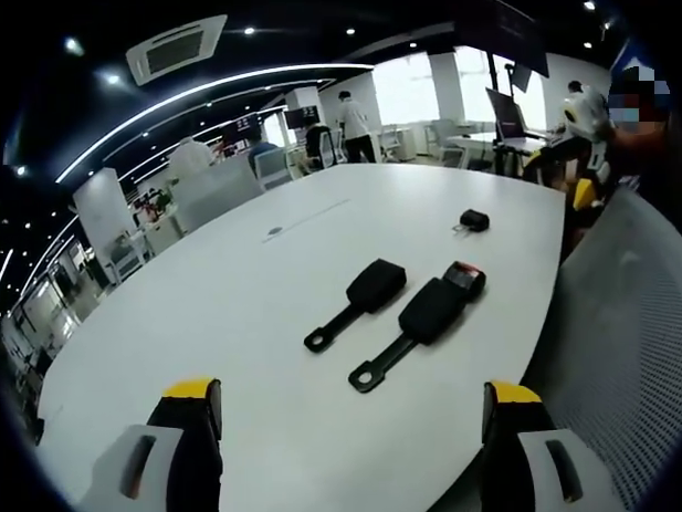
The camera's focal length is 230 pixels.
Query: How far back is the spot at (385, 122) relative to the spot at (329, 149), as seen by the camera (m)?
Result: 1.73 m
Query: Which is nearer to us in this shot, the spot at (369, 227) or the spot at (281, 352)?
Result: The spot at (281, 352)
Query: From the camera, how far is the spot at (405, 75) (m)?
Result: 3.75 m
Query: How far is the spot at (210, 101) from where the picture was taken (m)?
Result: 3.97 m
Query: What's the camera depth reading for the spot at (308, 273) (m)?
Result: 0.40 m
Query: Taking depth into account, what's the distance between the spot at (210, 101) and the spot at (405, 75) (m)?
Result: 4.38 m
